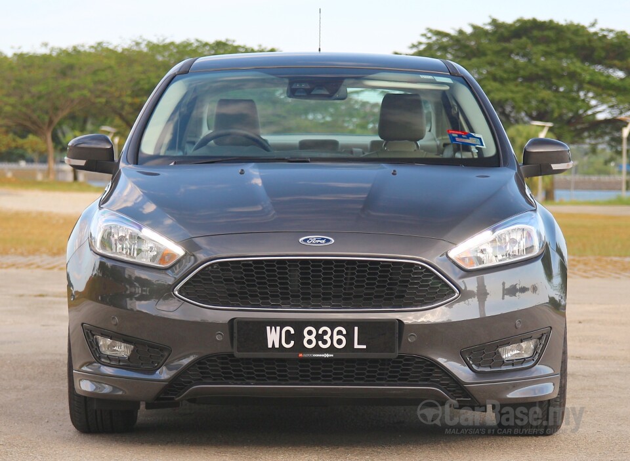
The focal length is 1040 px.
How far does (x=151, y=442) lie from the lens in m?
3.95

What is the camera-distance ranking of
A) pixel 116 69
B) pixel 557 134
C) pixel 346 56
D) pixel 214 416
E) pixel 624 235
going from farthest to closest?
1. pixel 116 69
2. pixel 557 134
3. pixel 624 235
4. pixel 346 56
5. pixel 214 416

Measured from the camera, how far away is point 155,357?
3639mm

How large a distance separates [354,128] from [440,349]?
8.60 ft

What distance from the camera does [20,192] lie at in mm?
45219

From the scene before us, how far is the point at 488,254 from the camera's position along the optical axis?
367cm

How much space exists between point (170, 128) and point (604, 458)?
2.40 m

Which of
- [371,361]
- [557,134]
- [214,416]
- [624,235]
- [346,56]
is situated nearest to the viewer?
[371,361]

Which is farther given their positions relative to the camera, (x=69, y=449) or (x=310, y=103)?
(x=310, y=103)

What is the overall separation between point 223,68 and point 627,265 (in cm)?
979

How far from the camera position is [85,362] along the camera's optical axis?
3797 mm

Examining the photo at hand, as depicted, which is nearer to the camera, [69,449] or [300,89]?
[69,449]

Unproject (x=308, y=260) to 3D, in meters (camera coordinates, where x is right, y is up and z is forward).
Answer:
(-0.02, -0.10, 3.54)

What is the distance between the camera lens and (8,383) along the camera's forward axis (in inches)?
204

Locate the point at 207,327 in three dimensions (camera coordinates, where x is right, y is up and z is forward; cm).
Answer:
(-36, -33, 352)

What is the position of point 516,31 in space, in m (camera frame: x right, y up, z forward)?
(11.10, 10.97, 57.50)

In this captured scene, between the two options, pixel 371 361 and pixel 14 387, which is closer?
pixel 371 361

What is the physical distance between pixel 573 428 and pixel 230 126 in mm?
1995

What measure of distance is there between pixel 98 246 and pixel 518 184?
1666 millimetres

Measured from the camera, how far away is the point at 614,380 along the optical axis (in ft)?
17.8

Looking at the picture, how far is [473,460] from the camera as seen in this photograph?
3.71 m

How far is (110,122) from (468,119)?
70800 mm

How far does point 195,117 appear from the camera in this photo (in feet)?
16.2
